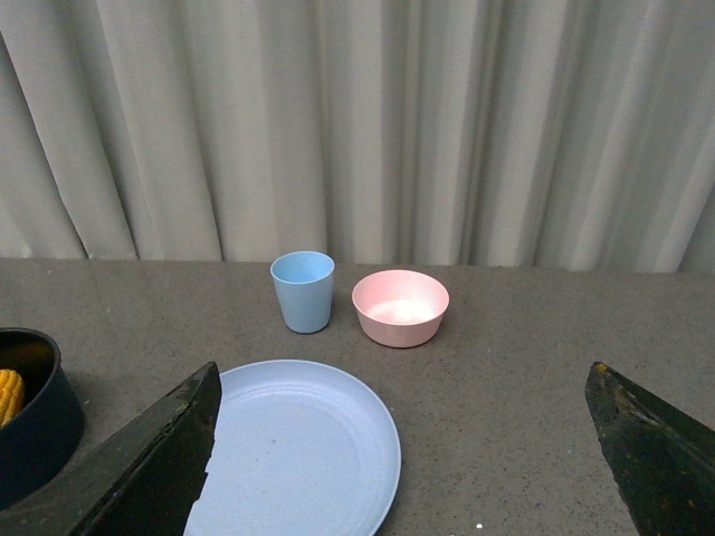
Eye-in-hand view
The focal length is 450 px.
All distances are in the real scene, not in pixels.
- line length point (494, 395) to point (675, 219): 423 mm
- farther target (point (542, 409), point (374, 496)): point (542, 409)
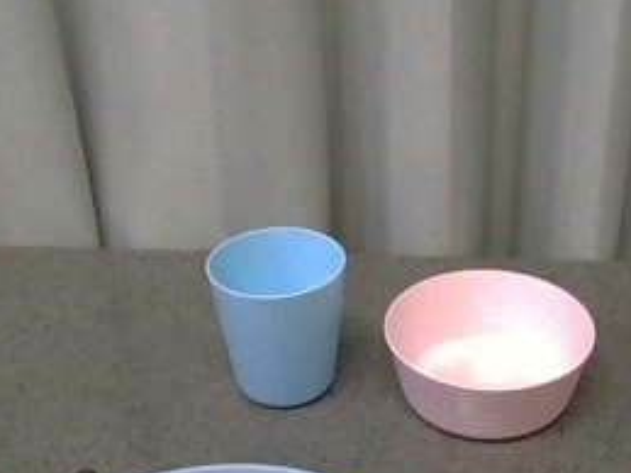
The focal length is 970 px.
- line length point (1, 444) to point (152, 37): 275 mm
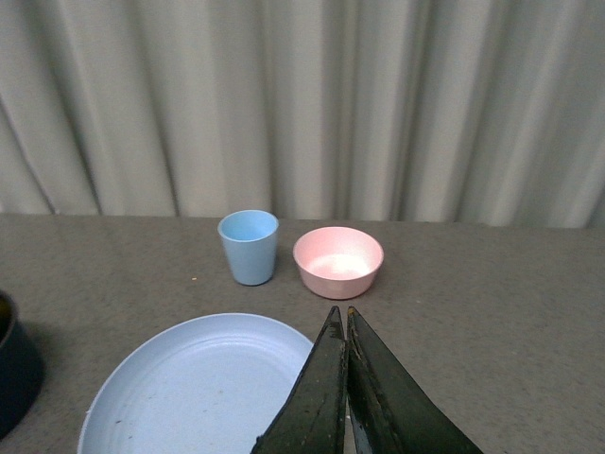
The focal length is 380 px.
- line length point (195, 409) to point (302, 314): 164 mm
